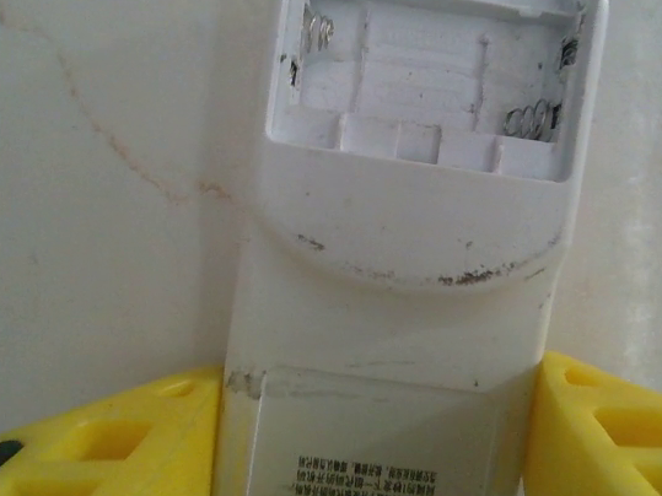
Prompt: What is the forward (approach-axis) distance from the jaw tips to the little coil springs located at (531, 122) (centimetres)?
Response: 1.4 centimetres.

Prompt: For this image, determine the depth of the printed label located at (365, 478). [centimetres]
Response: 8.1 centimetres.

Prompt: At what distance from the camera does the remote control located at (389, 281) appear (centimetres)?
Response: 7.7 centimetres.

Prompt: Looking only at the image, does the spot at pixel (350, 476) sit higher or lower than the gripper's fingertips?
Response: Lower.

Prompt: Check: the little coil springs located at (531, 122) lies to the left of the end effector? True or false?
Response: False.

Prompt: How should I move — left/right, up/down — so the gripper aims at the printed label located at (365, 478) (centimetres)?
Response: Left: 0.1 centimetres, down: 0.5 centimetres.

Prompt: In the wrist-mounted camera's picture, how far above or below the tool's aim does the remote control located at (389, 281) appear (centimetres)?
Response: Up: 2.8 centimetres.

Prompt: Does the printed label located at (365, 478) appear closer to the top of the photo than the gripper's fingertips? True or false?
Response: False.

